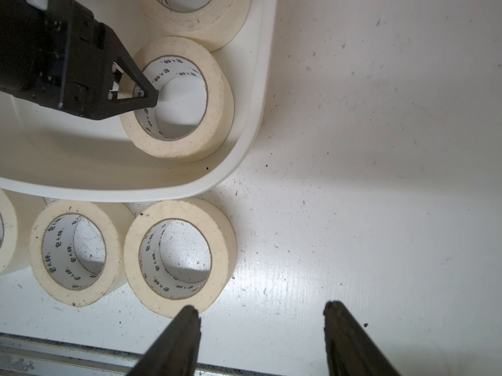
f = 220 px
* **the white plastic tub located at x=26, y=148 left or right of hand:** Left
* **the roll located at x=162, y=292 left or right of hand:** Left
* **the white plastic tub depth along approach from fingertips:** 20.2 cm
